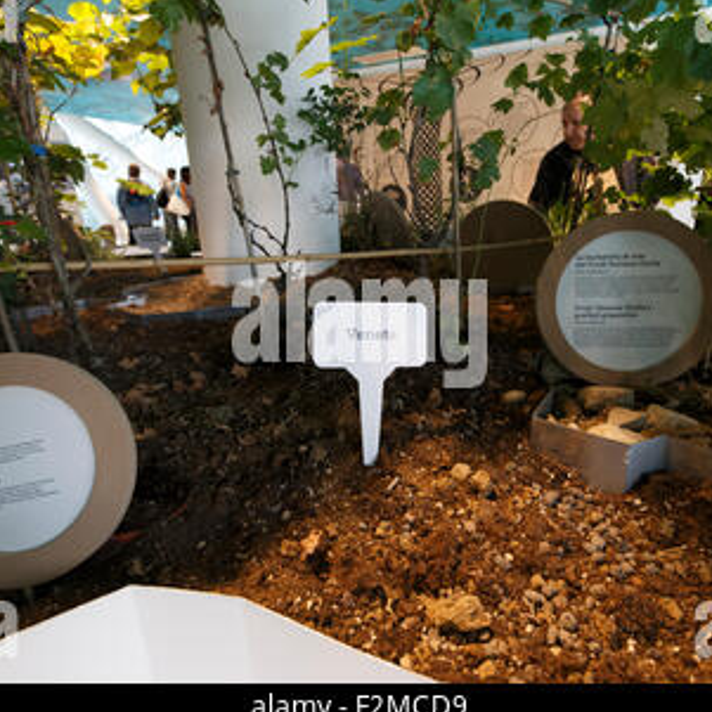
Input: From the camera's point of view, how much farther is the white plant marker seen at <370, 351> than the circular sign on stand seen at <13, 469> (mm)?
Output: 149
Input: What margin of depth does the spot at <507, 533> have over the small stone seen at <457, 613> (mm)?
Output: 106
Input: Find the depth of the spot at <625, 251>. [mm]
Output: 828
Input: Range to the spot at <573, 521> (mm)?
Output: 657
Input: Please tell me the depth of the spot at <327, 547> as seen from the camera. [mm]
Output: 652
